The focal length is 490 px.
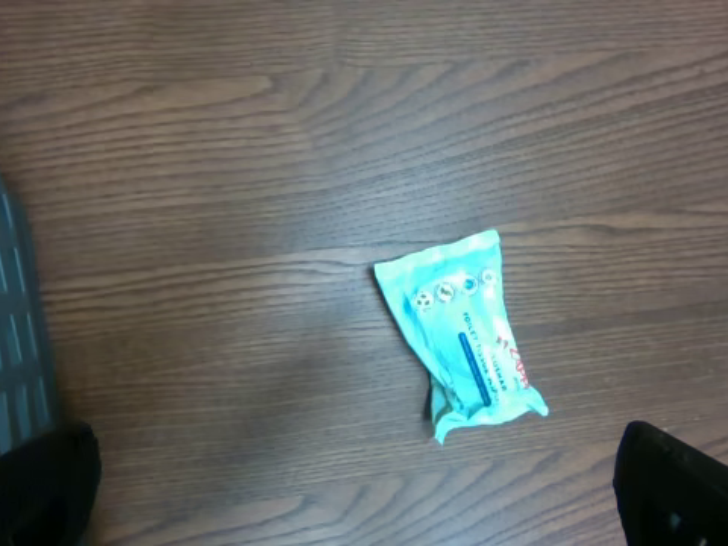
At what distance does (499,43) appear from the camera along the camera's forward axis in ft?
1.17

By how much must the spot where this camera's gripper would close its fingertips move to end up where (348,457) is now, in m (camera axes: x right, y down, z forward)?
(-0.007, 0.091, 0.239)

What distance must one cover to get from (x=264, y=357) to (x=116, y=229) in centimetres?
12.8

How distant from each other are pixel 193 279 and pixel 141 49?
0.515 ft

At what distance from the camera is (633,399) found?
36.5 centimetres

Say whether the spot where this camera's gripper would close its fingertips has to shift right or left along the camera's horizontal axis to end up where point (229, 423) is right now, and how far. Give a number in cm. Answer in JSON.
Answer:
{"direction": "left", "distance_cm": 8.6}

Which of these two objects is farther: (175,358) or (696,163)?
(696,163)

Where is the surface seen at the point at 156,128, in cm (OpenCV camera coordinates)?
(-13.7, -9.6, 32.1)

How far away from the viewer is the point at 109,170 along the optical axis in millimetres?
316

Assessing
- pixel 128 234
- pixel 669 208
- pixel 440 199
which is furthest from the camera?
pixel 669 208

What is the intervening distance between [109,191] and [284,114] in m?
0.13

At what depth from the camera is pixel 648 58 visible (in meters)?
0.38

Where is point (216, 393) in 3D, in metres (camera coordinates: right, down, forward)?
(-0.098, 0.080, 0.322)

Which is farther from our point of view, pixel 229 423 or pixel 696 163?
pixel 696 163

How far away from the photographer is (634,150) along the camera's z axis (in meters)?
0.37

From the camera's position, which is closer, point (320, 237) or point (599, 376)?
point (320, 237)

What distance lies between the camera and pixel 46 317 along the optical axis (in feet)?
1.01

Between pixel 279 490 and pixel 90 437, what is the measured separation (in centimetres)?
26.0

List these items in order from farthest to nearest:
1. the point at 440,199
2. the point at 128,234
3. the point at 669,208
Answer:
the point at 669,208 > the point at 440,199 > the point at 128,234

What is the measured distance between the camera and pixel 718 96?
0.38 meters

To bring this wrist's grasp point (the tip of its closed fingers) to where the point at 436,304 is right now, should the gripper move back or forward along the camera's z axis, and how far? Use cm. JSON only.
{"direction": "forward", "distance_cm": 23.2}

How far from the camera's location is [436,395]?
13.13 inches

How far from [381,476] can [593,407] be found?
0.16m

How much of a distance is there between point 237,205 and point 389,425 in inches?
7.14

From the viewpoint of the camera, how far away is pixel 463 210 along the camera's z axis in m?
0.35

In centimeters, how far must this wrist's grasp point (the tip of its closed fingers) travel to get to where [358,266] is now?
24.6

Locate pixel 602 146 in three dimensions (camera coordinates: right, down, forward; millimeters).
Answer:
(176, -94, 367)
